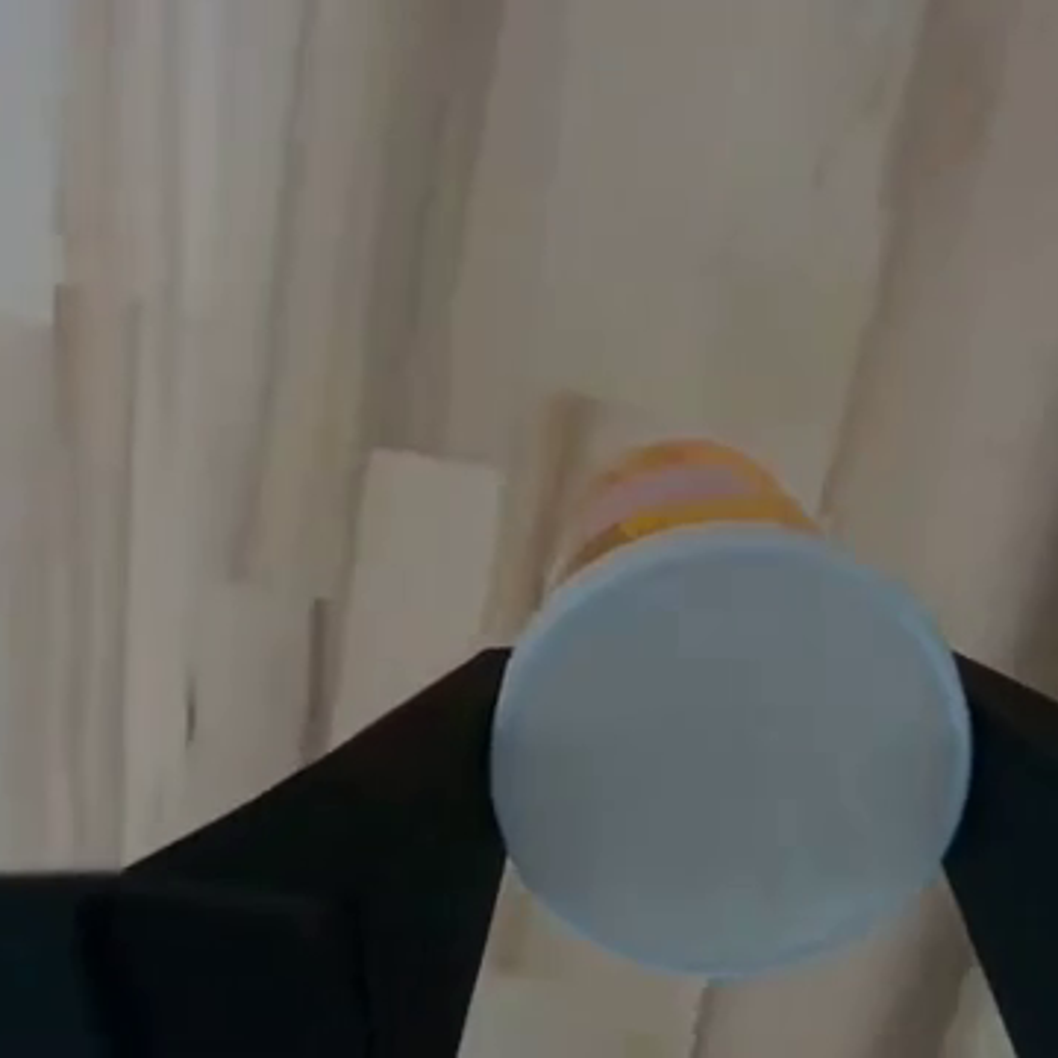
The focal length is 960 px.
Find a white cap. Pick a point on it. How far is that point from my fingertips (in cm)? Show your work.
Where the fingertips would meet: at (732, 704), depth ≈ 11.0 cm
White cap: at (733, 721), depth ≈ 8.7 cm
Ahead = object depth − fingertip depth = 8.7 − 11.0 = -2.3 cm
Right of the fingertips ≈ -0.2 cm
Down from the fingertips ≈ -0.2 cm
Distance = √(ahead² + right² + down²) = √((-2.3)² + (-0.2)² + (-0.2)²) = 2.3 cm
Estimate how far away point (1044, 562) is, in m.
0.281
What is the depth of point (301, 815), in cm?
6.6
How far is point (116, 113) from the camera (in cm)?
26.1
